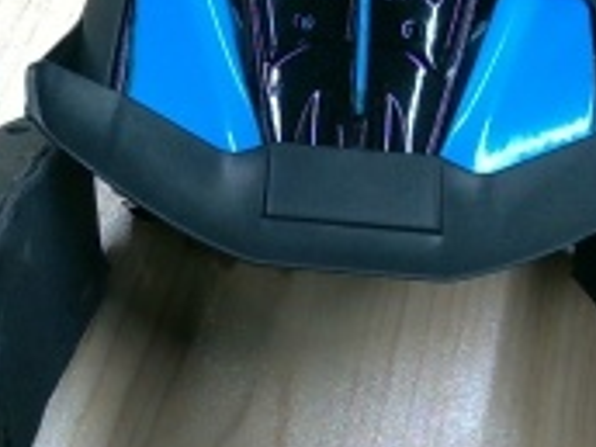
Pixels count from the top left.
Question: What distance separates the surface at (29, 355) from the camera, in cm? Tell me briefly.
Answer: The camera is 7.7 cm from the surface at (29, 355).

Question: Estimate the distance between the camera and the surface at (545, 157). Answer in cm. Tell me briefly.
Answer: Estimated at 7.1 cm.

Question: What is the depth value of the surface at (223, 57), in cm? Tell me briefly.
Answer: That's 7.8 cm.

